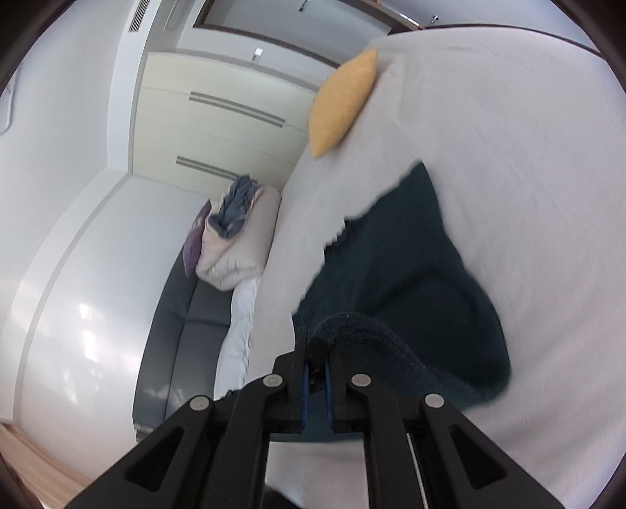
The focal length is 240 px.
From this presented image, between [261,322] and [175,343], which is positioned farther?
[175,343]

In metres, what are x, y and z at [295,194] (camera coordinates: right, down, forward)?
(-0.097, -0.394, 1.214)

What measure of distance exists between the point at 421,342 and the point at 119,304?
2.066m

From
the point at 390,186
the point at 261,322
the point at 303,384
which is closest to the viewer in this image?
the point at 303,384

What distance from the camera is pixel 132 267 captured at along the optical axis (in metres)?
1.663

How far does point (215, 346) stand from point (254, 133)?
6.539 feet

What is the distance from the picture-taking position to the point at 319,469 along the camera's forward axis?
0.298m

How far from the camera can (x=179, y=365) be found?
135.3 centimetres

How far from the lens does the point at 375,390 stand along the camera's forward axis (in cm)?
7.3

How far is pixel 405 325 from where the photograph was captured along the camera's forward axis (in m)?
0.258

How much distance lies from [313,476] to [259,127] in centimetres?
255.0

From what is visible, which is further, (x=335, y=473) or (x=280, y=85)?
(x=280, y=85)

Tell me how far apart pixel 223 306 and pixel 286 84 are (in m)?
2.045

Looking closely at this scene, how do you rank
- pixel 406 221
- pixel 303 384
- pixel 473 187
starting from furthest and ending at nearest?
pixel 406 221, pixel 473 187, pixel 303 384

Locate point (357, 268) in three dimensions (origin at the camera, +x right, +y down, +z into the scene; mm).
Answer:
(70, -2, 389)

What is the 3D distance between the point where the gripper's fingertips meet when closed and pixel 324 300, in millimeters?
354

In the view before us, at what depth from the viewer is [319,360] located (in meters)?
0.101

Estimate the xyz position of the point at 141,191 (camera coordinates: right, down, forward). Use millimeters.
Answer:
(-1995, -902, 2140)

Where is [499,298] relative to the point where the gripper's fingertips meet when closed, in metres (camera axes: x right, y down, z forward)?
(0.159, -0.011, 0.032)

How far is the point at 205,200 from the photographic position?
257.6 cm

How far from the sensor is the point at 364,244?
0.391m

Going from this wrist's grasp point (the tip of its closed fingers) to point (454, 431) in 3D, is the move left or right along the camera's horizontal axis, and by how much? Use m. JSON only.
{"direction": "right", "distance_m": 0.042}

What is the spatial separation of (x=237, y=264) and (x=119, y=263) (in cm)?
127.0

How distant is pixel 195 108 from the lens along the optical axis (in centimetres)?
176.8

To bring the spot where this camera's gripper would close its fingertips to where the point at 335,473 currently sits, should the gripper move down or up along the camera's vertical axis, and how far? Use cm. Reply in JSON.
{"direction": "down", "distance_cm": 26.6}

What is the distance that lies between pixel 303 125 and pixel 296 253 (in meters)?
1.852

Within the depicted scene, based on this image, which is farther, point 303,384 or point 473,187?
point 473,187
